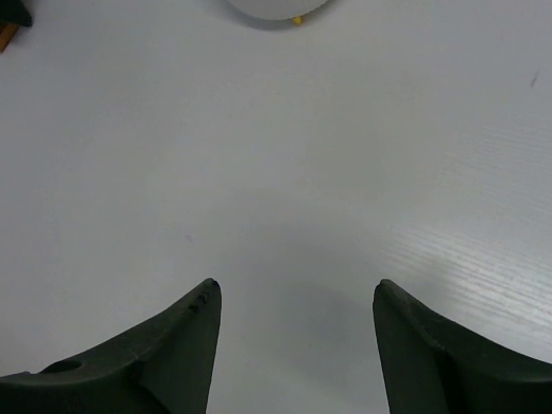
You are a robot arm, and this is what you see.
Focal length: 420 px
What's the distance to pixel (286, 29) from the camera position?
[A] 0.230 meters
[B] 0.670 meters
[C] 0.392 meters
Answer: C
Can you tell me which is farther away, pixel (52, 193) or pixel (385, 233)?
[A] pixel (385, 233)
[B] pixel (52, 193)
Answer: B
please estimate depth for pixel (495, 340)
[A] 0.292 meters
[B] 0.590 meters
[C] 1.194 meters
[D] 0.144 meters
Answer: A
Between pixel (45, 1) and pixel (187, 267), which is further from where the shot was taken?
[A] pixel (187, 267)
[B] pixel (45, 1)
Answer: B
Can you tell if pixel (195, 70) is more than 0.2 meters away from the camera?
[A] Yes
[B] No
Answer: A
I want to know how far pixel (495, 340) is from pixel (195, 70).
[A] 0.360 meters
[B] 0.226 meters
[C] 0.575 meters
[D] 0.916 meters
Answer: A
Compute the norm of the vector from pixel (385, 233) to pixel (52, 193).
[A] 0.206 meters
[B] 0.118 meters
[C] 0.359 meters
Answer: C
